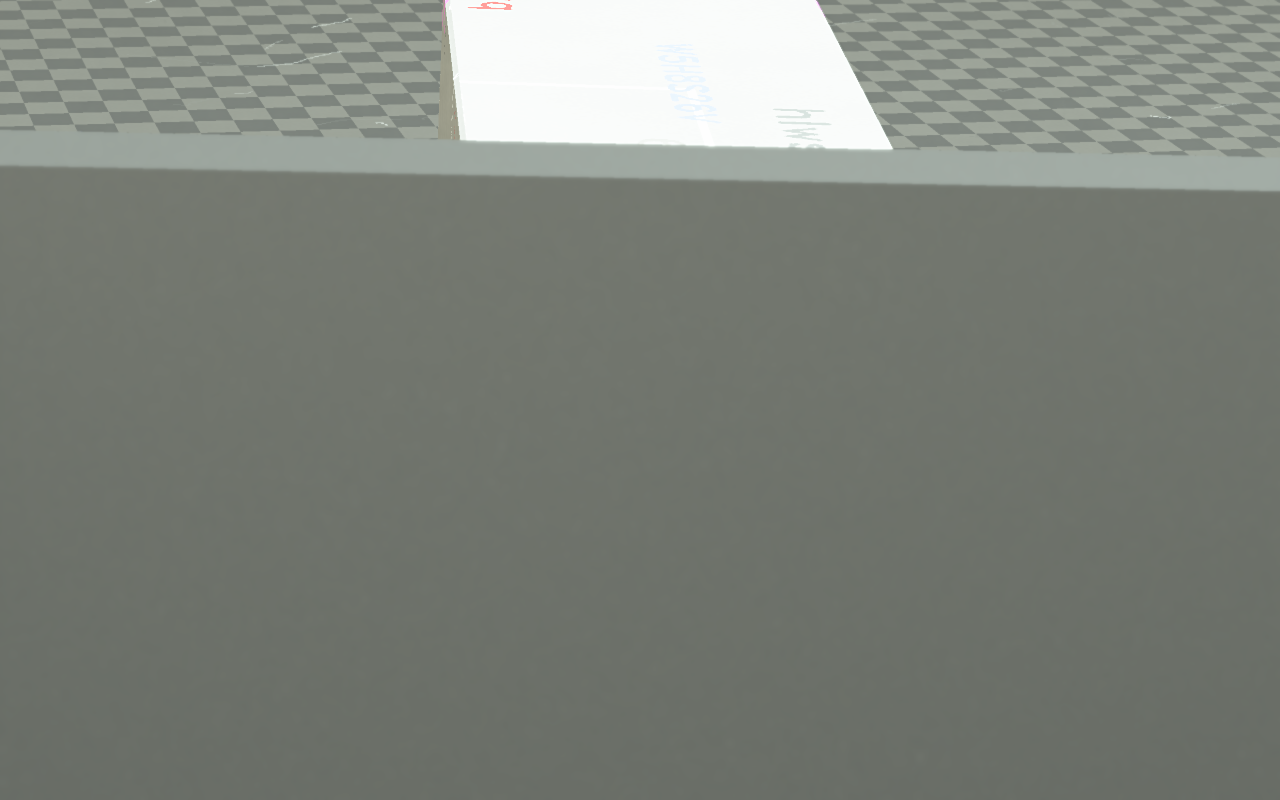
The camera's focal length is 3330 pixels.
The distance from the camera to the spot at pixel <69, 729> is 32 cm.
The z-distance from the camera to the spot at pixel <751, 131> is 50 cm.
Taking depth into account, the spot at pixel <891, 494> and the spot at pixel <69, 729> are 8 cm apart.
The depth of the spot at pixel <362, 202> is 31 cm.
